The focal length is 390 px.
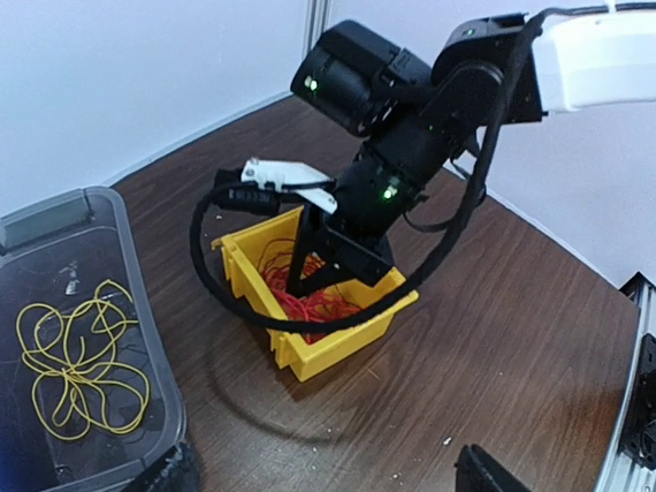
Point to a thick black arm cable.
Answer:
(216, 290)

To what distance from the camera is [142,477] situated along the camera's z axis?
0.224 feet

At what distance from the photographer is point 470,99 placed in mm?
205

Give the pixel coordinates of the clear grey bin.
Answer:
(152,361)

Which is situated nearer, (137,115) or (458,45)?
(458,45)

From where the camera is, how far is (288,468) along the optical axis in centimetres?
28.8

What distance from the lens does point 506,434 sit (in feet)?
1.066

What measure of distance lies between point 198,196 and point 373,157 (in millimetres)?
288

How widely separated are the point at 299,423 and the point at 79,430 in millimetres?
202

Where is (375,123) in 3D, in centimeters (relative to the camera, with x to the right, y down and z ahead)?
(3.4, -8.6, 26.4)

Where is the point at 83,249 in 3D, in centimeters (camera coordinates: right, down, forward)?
(-22.6, 0.1, 31.0)

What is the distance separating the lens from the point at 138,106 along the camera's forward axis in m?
0.485

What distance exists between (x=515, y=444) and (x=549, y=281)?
237 millimetres

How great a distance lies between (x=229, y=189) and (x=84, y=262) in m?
0.172

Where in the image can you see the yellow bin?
(341,348)

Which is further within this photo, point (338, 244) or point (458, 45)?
point (338, 244)

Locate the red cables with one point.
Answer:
(312, 307)

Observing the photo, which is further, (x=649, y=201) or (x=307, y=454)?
(x=649, y=201)

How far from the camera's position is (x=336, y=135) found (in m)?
0.608

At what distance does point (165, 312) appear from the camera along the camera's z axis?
1.205 feet

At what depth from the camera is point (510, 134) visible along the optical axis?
21.59 inches
